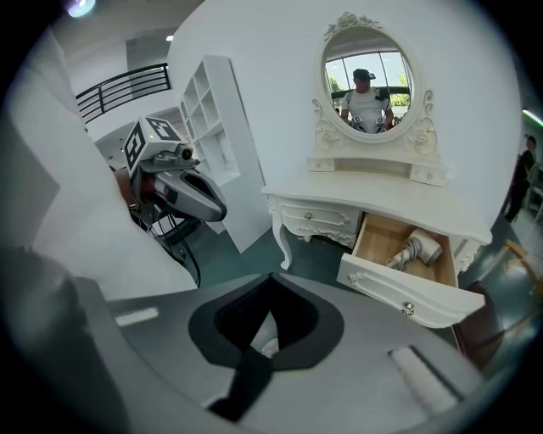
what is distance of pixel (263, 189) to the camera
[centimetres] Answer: About 70.7 centimetres
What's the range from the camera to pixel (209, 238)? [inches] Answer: About 71.7 inches
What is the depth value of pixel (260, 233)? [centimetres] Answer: About 156.3 centimetres
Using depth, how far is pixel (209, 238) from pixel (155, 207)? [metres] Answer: About 1.874 metres
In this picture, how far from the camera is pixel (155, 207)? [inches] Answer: About 6.3 inches
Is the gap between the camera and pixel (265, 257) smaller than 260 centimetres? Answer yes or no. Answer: Yes
